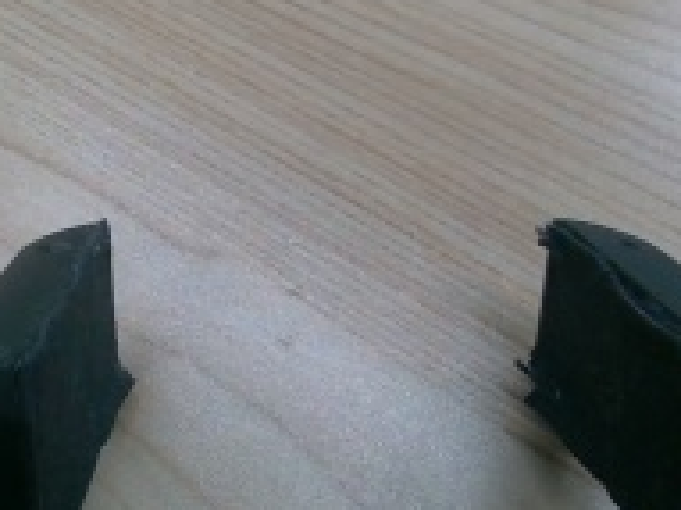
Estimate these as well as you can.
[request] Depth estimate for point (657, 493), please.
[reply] 2.9 inches
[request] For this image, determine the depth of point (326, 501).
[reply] 3.9 inches
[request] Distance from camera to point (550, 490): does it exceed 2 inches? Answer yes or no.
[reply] yes
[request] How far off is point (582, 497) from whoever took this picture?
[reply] 4.0 inches
